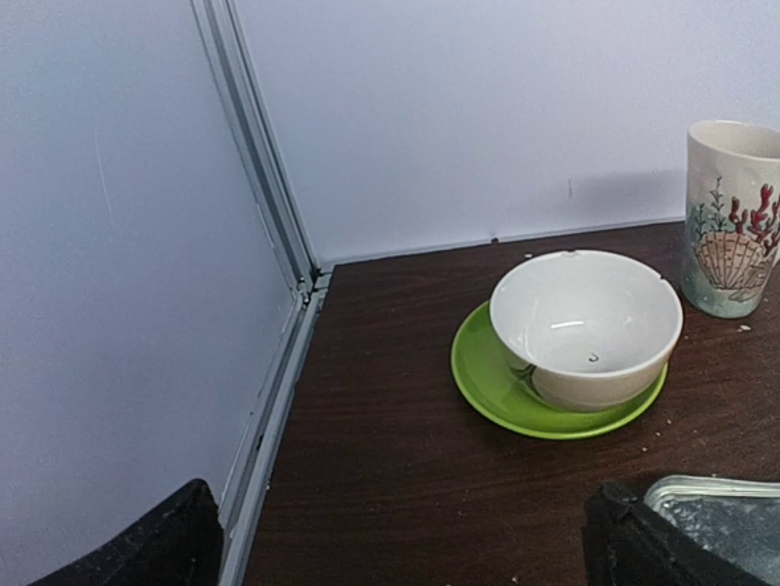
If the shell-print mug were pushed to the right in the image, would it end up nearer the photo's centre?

no

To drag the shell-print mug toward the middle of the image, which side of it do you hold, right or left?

left

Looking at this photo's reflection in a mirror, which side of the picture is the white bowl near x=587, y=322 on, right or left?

left

